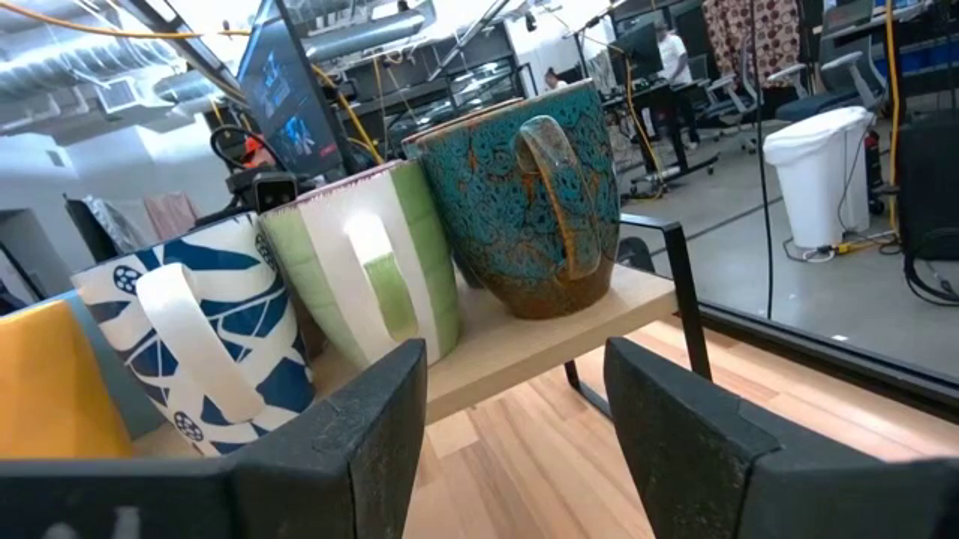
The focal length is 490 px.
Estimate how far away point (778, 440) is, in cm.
6.1
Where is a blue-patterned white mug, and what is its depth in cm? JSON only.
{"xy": [185, 298], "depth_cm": 18.9}
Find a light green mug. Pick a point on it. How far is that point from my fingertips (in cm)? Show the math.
Where the fingertips would meet: pixel (522, 354), depth ≈ 10.9 cm
Light green mug: pixel (357, 240), depth ≈ 20.6 cm
Forward = object depth - fingertip depth = 20.6 - 10.9 = 9.7 cm
Right of the fingertips ≈ -6.0 cm
Down from the fingertips ≈ -3.2 cm
Total distance = √(forward² + right² + down²) = √(9.7² + (-6.0)² + (-3.2)²) = 11.8 cm
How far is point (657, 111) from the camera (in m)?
3.700
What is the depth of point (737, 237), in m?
2.735
